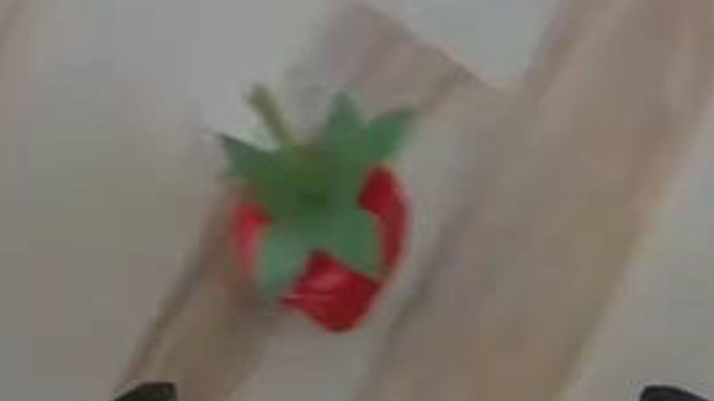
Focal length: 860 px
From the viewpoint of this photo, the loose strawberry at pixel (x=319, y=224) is 14.1 centimetres away.
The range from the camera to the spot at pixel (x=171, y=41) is 16.3 centimetres.
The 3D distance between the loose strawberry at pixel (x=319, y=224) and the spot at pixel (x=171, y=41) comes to 5.0 centimetres.
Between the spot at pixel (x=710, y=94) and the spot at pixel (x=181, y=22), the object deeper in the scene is the spot at pixel (x=710, y=94).
